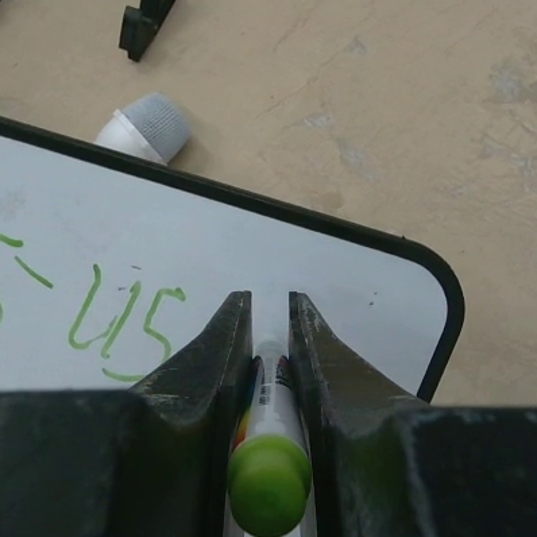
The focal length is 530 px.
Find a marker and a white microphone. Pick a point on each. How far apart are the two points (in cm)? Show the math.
Marker: pixel (270, 464), depth ≈ 7.5 cm
White microphone: pixel (150, 130), depth ≈ 34.1 cm
Gap across the image ≈ 13.1 cm
Depth gap = 34.1 - 7.5 = 26.6 cm
Total distance = √(gap across the image² + depth gap²) = √(13.1² + 26.6²) = 29.7 cm
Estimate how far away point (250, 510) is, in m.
0.07
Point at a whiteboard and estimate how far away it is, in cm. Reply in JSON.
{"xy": [12, 255], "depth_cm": 19.9}
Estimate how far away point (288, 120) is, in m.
0.38
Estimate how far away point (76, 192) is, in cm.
19.4
